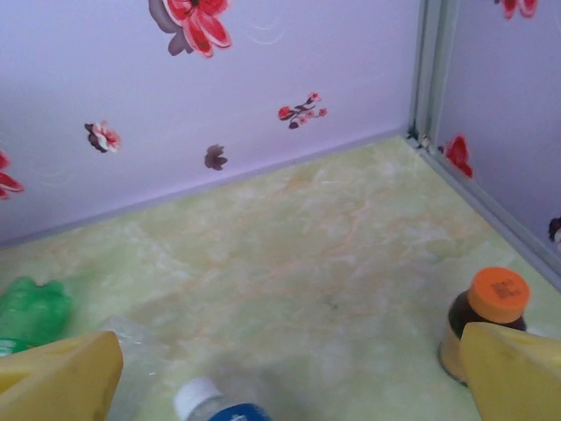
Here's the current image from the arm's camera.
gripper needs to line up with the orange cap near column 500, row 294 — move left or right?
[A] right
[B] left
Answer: A
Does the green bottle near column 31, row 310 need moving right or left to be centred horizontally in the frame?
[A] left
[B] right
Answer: B
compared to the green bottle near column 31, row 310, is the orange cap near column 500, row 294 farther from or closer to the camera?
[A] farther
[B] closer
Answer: B
